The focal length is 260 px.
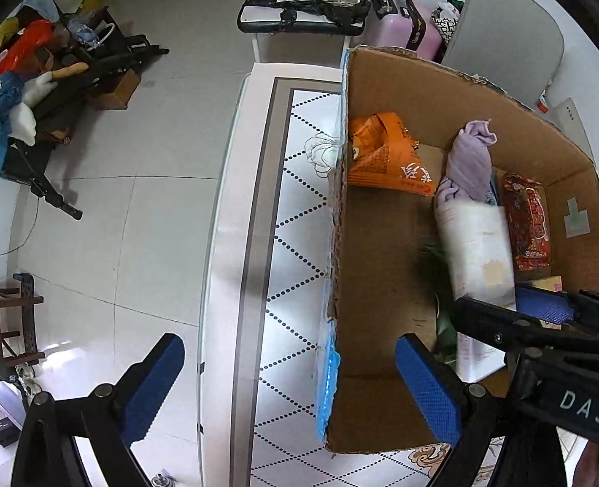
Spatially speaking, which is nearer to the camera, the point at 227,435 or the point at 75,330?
the point at 227,435

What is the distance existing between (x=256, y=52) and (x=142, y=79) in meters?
0.795

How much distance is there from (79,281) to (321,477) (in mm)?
1306

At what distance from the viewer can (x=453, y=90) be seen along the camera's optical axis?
0.498 feet

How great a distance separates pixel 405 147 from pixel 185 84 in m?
1.310

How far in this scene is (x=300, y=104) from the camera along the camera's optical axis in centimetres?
25.0

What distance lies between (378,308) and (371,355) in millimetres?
42

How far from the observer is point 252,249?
0.752 feet

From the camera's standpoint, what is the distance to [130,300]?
0.903 m

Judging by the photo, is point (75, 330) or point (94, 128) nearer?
point (75, 330)

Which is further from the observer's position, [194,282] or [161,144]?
[161,144]

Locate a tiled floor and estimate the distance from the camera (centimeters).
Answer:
(126, 209), 95.3 centimeters

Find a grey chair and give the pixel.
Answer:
[510,36]

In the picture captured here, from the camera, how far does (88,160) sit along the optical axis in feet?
3.243

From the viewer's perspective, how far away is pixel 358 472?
0.652 ft

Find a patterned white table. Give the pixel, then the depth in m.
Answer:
(282,242), 0.230 m

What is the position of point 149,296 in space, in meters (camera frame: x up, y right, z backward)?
(-0.208, -0.610, -0.907)

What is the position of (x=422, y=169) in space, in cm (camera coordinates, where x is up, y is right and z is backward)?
(6.1, 10.0, -18.7)

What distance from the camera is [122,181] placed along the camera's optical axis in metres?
0.971

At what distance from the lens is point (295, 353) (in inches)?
8.57
